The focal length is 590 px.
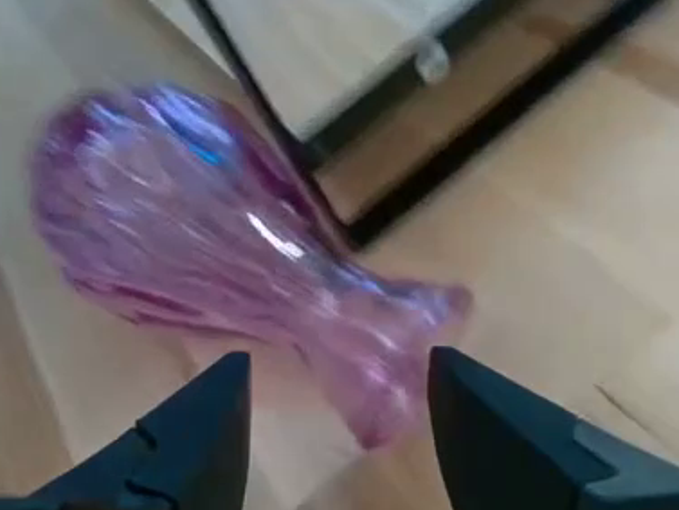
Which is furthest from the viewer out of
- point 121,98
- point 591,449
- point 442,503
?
point 121,98

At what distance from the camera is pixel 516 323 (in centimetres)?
13.7

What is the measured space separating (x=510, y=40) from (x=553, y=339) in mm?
94

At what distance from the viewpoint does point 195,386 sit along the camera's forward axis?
85 mm

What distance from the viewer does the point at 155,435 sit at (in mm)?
69

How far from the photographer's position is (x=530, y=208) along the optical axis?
151 millimetres

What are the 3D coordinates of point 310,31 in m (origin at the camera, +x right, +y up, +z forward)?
(-0.007, 0.054, 0.143)

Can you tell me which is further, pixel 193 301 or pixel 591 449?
pixel 193 301

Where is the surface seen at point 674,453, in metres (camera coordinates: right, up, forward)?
(0.063, -0.038, 0.115)

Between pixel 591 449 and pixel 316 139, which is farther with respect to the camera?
pixel 316 139

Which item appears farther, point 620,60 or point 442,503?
point 620,60

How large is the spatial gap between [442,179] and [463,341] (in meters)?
0.047

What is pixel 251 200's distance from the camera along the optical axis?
140mm

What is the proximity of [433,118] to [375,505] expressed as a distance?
0.352 feet

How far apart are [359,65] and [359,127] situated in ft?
0.047

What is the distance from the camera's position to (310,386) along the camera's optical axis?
5.72 inches

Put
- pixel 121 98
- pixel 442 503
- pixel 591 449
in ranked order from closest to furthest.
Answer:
1. pixel 591 449
2. pixel 442 503
3. pixel 121 98

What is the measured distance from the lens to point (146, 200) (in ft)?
0.455

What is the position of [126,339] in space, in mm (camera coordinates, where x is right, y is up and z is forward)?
(-65, -26, 172)

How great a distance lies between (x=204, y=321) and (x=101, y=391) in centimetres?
5.2

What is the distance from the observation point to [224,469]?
0.076m

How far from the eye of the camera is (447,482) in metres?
0.095
